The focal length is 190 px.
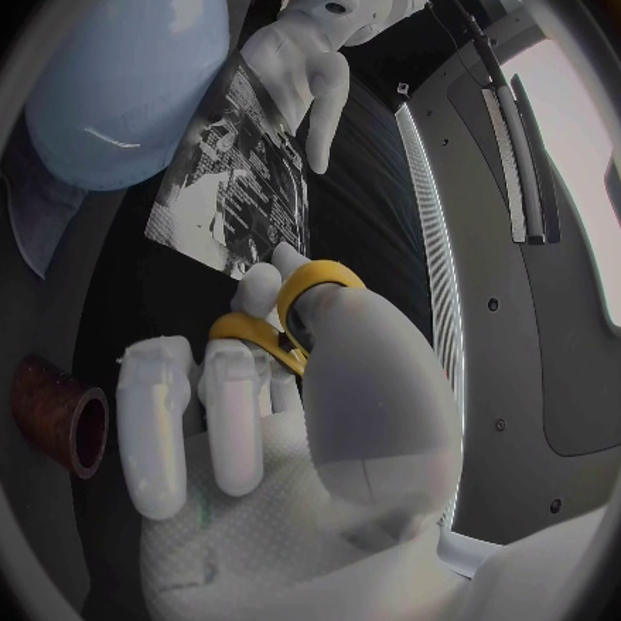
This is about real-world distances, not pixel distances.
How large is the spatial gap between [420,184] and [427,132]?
1.882ft

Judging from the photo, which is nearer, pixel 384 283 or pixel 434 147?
pixel 384 283

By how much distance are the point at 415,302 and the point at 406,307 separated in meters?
0.13

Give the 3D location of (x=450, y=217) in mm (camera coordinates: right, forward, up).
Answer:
(1129, 1234, 612)

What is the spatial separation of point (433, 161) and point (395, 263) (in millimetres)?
1107

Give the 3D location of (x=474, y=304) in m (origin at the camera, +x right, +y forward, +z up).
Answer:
(1.133, 1.033, 0.044)

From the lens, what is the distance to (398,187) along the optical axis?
1368 millimetres

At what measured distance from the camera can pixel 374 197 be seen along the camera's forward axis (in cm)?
114.9

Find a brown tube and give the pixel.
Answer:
(62, 413)

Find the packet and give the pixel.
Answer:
[239,180]

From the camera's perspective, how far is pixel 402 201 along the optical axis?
4.464ft

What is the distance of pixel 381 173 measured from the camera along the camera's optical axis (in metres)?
1.27

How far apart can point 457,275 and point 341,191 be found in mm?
976

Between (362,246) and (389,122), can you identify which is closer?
(362,246)

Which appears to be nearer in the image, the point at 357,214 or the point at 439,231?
the point at 357,214

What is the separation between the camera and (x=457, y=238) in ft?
3.86

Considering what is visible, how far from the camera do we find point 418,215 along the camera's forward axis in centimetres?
146.9

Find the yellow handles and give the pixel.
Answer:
(289,314)

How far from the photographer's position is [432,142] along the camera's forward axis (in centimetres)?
139.9

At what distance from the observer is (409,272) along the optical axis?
121.7 centimetres
